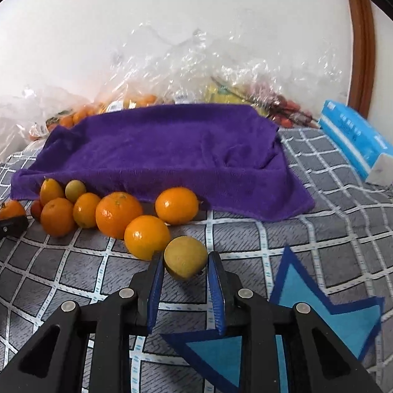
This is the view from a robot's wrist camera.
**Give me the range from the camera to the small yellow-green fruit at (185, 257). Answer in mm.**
105 millimetres

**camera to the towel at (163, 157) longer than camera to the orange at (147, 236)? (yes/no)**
Yes

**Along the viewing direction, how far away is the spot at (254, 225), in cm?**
15.5 centimetres

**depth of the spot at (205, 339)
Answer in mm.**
92 millimetres

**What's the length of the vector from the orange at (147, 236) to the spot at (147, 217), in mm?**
16 millimetres

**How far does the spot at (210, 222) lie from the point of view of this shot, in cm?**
16.5 centimetres

